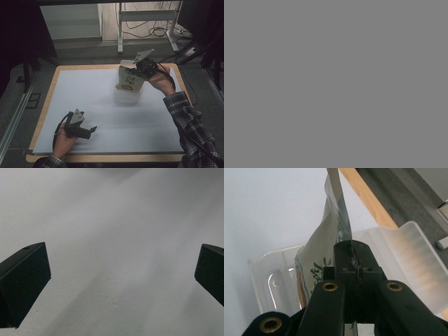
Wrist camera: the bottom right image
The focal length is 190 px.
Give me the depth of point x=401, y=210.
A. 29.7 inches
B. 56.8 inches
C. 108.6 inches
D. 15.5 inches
B. 56.8 inches
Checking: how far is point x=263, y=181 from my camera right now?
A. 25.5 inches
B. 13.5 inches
B. 13.5 inches
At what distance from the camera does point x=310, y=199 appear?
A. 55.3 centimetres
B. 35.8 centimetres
B. 35.8 centimetres
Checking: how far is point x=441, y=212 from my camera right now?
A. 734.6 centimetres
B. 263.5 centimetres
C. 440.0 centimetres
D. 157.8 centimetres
D. 157.8 centimetres
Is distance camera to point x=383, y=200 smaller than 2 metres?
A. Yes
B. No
A. Yes
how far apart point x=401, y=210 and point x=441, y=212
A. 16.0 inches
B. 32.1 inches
A. 16.0 inches
